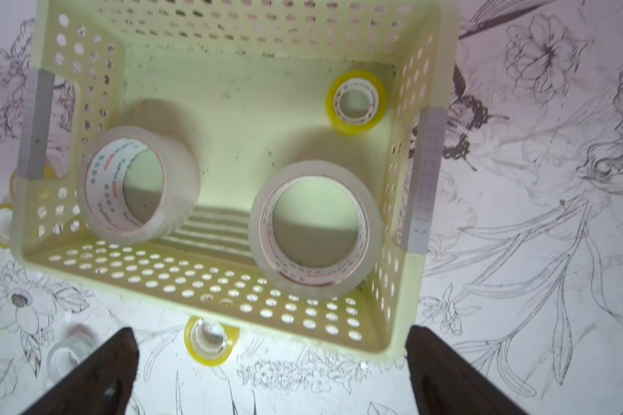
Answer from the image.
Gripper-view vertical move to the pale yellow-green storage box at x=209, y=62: up
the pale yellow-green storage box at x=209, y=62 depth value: 274 millimeters
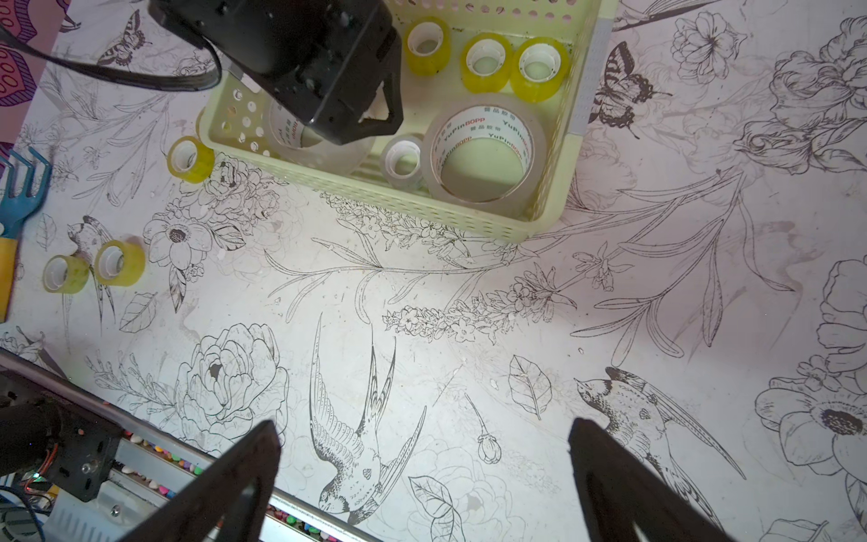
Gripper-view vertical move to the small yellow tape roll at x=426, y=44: up
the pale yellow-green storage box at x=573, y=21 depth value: 271 millimeters
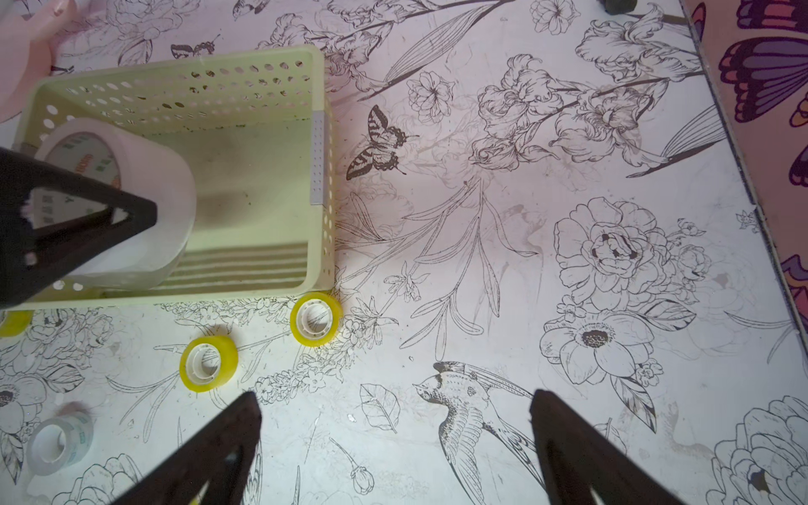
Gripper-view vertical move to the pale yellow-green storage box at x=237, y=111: up
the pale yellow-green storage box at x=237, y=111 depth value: 322 millimeters
